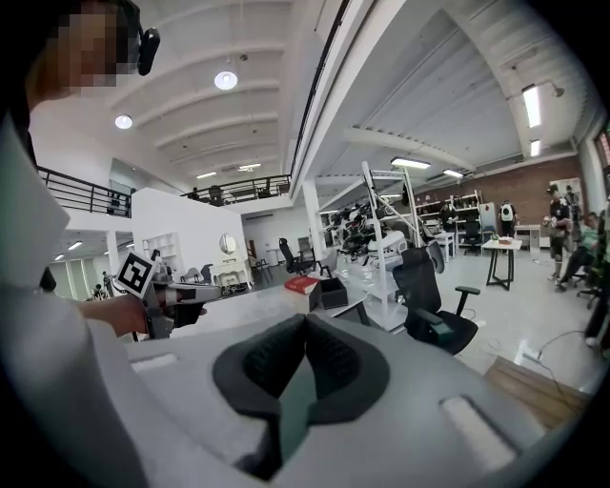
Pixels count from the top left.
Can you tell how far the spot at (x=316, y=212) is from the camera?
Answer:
around 3.00 meters
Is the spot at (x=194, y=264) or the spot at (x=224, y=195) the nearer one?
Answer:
the spot at (x=194, y=264)
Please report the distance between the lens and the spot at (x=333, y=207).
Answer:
around 2.89 meters
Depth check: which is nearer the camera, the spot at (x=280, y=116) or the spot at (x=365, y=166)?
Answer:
the spot at (x=365, y=166)
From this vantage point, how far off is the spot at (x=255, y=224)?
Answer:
around 6.09 meters
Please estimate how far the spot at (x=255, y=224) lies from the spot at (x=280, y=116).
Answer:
around 4.69 meters
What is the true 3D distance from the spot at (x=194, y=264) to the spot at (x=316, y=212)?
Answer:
around 3.85 meters
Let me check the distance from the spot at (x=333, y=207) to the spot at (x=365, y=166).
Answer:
around 1.65 meters
